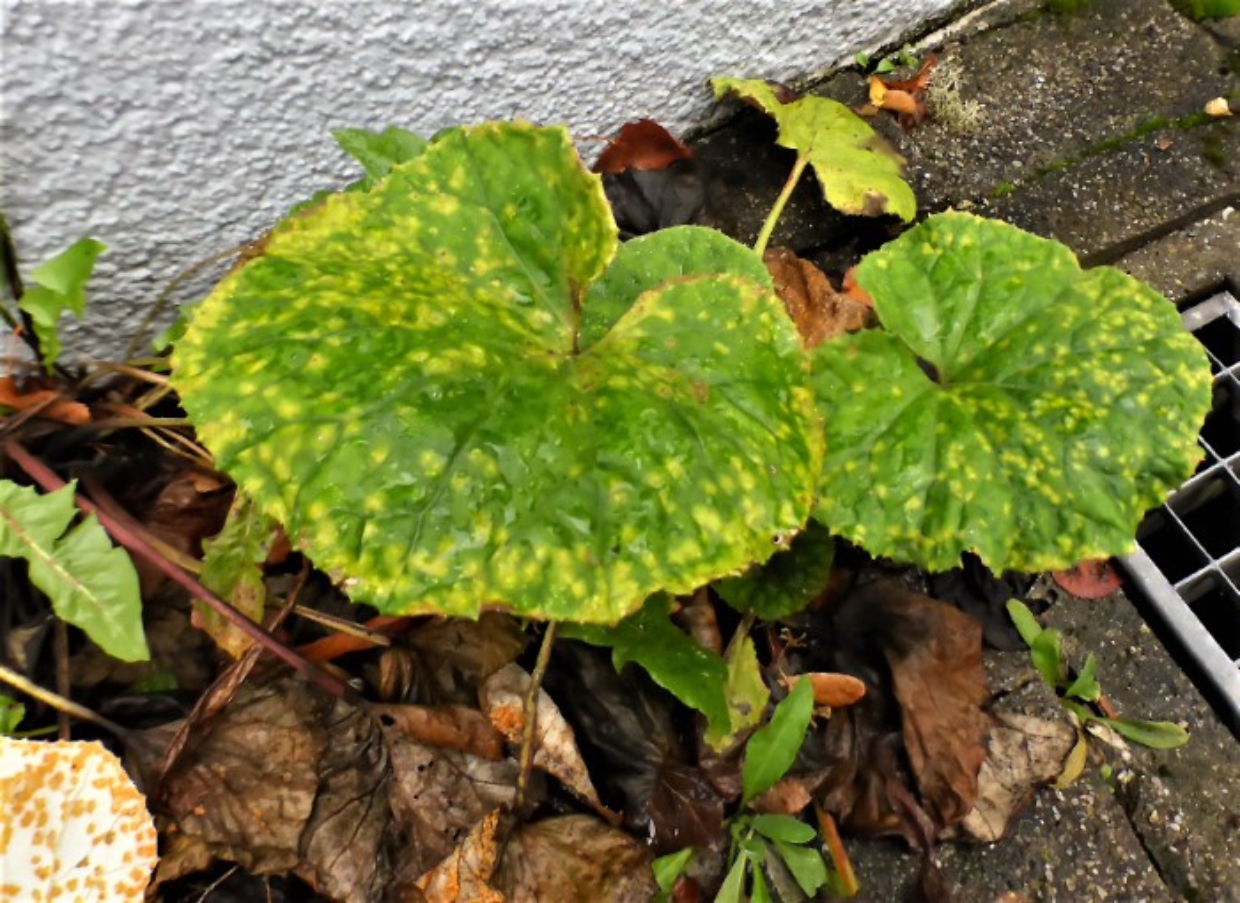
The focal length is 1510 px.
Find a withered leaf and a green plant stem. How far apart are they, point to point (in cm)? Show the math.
Withered leaf: pixel (902, 714), depth: about 46.9 cm
Green plant stem: pixel (532, 717), depth: about 44.1 cm
Difference across the image: about 11.3 cm
Depth difference = 46.9 - 44.1 = 2.8 cm
Straight-line distance = sqrt(difference across the image^2 + depth difference^2) = sqrt(11.3^2 + 2.8^2) = 11.6 cm
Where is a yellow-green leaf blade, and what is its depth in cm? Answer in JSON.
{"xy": [835, 149], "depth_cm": 53.4}
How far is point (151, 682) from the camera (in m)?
0.441
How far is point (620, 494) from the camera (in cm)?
37.0
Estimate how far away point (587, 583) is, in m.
0.360
